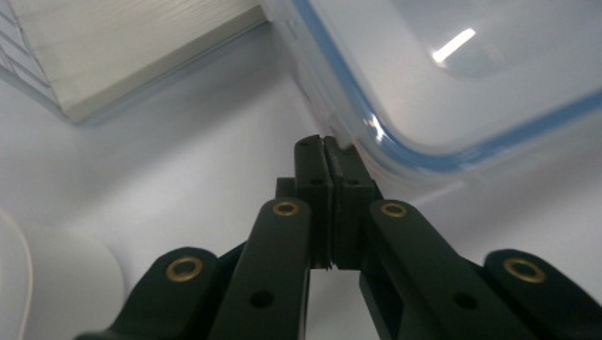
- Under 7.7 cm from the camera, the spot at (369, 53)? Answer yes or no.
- no
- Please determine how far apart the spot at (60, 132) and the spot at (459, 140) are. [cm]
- 19.9 cm
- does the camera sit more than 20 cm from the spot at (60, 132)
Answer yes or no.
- no
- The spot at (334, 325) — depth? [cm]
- 12.1 cm
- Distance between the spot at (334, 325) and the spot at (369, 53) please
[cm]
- 13.6 cm
